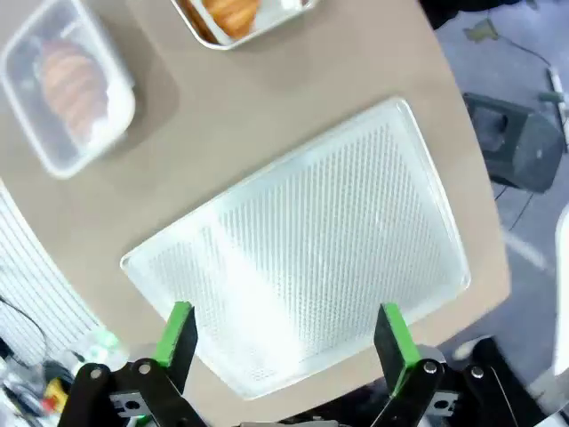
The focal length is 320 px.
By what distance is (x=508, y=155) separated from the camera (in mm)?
893

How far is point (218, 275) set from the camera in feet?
1.327

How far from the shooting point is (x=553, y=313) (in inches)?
67.57

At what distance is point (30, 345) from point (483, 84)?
6.294 feet

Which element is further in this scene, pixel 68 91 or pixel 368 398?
pixel 368 398

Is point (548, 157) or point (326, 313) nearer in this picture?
point (326, 313)

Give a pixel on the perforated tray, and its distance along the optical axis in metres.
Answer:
(302, 250), 0.401 metres

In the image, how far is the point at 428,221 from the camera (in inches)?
15.79

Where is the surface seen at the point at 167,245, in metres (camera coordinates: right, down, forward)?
(-0.147, 0.032, 0.385)

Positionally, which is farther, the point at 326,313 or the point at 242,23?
the point at 326,313

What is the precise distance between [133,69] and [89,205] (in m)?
0.177

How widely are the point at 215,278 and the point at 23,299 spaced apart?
1.791ft

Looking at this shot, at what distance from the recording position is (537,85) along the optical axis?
46.99 inches

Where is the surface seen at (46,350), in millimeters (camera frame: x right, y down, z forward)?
(-599, 328, 603)

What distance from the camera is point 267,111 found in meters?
0.341

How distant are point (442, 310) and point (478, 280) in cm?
7.7

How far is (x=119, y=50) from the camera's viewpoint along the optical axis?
0.982 feet

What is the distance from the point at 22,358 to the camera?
61.0 centimetres
